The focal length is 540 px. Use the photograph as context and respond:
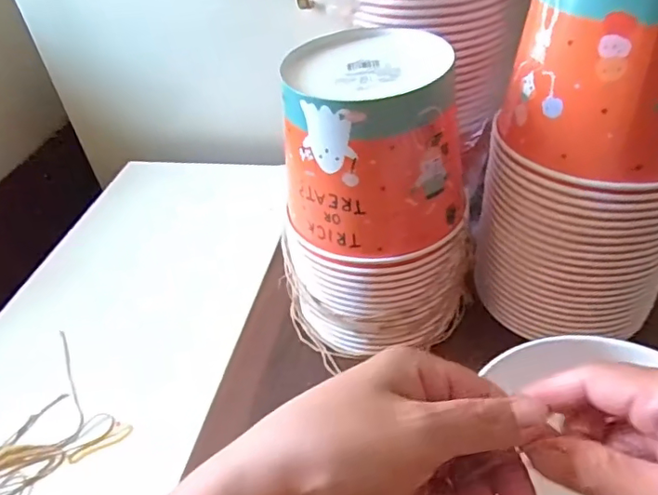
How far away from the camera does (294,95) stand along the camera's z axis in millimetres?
389

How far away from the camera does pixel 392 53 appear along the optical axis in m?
0.432

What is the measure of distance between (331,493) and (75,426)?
37.8cm

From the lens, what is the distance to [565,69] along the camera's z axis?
1.192 feet

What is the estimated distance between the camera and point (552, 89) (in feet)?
1.234

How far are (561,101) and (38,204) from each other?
3.333 feet

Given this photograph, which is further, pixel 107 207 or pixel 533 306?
pixel 107 207

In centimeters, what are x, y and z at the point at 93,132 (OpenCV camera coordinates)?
(-40.3, -19.6, 92.6)

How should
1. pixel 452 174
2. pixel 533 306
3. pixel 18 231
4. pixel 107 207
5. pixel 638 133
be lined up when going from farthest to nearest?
pixel 18 231
pixel 107 207
pixel 533 306
pixel 452 174
pixel 638 133

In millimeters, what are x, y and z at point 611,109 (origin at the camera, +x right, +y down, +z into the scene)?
(187, -91, 358)

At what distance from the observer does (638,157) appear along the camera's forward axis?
14.69 inches

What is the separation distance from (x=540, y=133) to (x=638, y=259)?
0.476 feet

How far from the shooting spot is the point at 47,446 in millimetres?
474

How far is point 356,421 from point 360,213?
0.754 ft

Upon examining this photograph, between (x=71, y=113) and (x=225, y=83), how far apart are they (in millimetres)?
264

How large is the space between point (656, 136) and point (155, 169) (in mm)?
687

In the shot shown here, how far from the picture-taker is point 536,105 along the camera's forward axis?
392 millimetres

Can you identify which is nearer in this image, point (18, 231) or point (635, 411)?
point (635, 411)

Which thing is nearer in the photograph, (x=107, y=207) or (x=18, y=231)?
(x=107, y=207)

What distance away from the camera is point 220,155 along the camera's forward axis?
3.385ft

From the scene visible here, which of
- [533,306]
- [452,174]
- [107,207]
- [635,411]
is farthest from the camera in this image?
[107,207]

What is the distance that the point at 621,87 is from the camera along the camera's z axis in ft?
1.141

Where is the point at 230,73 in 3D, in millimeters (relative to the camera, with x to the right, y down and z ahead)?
(-175, -311, 967)
